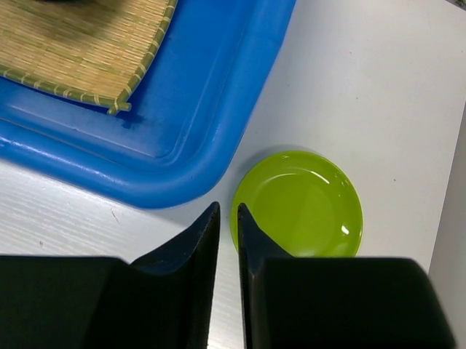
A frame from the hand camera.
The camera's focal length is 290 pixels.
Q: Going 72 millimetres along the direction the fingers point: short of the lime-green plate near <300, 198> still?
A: Yes.
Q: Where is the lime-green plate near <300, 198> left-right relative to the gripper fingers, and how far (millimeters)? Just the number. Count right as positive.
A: 74
